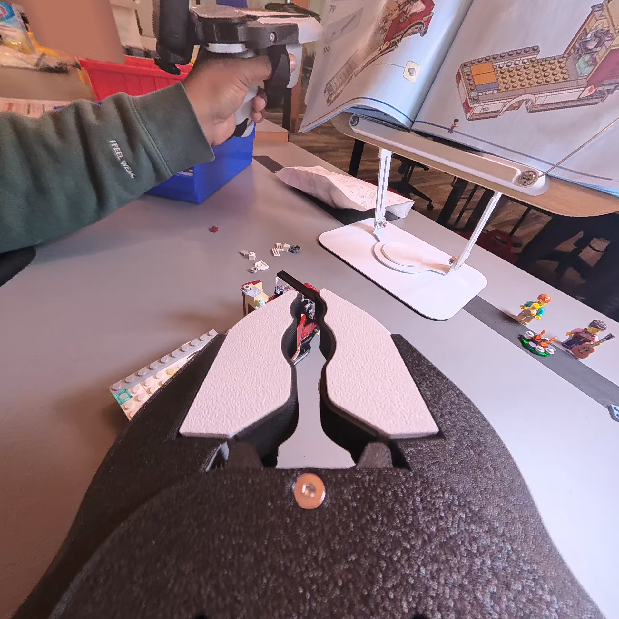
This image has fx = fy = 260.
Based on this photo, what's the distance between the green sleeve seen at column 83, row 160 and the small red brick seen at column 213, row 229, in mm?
154 millimeters
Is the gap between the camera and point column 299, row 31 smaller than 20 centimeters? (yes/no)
no
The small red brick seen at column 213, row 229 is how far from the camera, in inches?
15.1 inches
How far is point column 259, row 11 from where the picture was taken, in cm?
28.8 centimeters
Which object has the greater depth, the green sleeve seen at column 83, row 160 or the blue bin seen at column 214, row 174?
the blue bin
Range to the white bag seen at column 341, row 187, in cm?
45.6 centimeters
